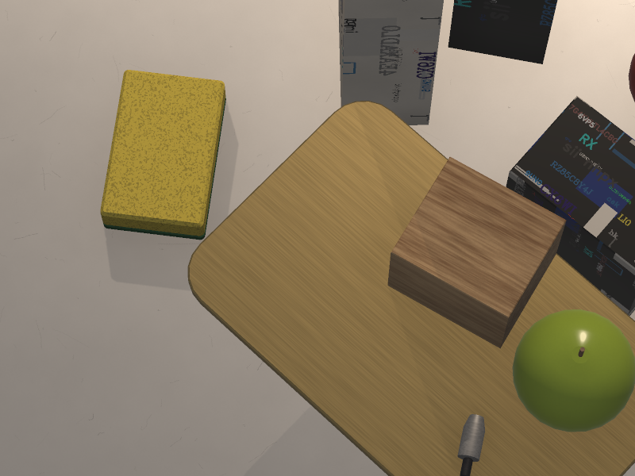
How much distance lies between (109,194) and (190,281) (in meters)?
0.10

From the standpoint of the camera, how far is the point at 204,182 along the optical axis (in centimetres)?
135.1

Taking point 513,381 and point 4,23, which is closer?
point 513,381

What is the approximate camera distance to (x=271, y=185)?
1.29 meters

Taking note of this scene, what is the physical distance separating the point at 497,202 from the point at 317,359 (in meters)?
0.13

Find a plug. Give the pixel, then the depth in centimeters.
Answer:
[471, 443], 123.1 centimeters

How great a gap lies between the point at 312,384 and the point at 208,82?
219 mm

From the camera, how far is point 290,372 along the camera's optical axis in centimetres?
125.7

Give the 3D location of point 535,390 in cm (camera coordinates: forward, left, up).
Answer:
(120.4, -11.5, -8.1)

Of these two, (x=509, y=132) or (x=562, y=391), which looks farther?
(x=509, y=132)

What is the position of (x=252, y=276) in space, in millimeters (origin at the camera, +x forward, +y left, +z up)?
(1275, 37, -22)

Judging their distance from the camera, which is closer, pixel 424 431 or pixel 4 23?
pixel 424 431

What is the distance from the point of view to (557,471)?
123.8 cm

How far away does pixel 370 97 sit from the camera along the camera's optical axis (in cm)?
134.7

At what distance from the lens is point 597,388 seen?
119.6cm

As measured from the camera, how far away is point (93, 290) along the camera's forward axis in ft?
4.45

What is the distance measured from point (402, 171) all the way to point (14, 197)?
0.24 m

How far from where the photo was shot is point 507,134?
1.39 metres
